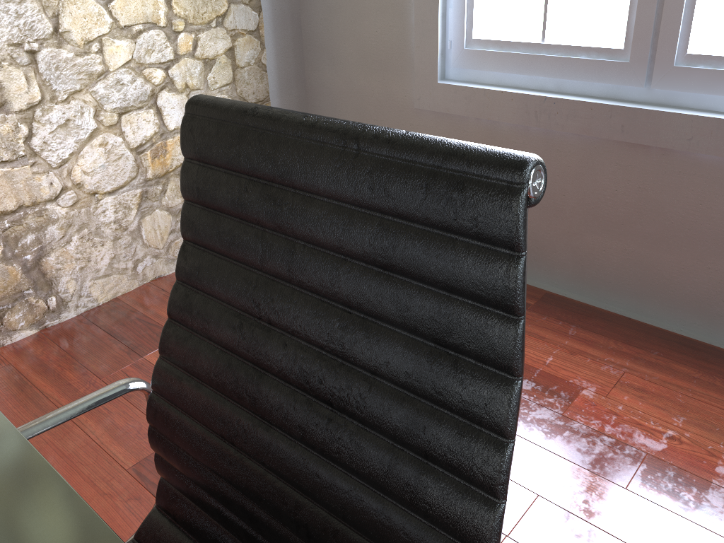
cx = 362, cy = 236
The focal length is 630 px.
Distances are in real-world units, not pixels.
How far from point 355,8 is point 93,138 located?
1123 mm

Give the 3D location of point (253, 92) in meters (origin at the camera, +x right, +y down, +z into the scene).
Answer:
(-0.45, -0.60, 2.61)

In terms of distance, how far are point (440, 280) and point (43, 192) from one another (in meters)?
1.91

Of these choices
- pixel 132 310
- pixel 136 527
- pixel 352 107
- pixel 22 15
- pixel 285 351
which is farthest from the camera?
pixel 352 107

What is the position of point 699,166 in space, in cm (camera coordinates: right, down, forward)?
(100, -21, 185)

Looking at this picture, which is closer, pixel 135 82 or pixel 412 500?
pixel 412 500

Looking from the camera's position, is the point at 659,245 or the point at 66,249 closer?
the point at 659,245

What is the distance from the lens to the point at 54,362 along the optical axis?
1993 mm

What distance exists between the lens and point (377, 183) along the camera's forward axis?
21.0 inches

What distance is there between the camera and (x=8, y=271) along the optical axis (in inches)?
80.1

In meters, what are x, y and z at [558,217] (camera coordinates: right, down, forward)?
(0.70, -0.07, 2.22)

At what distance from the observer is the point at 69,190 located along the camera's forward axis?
2121mm

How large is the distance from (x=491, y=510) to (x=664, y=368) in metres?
1.56

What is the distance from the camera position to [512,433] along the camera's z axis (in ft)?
1.65

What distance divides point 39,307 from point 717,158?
221 cm

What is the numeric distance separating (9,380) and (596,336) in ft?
6.03

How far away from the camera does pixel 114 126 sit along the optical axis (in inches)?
86.0

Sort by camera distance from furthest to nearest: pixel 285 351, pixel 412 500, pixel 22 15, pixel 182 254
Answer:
pixel 22 15 → pixel 182 254 → pixel 285 351 → pixel 412 500

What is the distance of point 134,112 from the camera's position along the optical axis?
2.22 metres

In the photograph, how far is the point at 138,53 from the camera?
218 cm

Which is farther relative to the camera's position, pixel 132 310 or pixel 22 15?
pixel 132 310

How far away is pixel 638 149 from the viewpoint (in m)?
1.96

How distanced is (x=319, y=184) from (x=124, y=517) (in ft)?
3.97
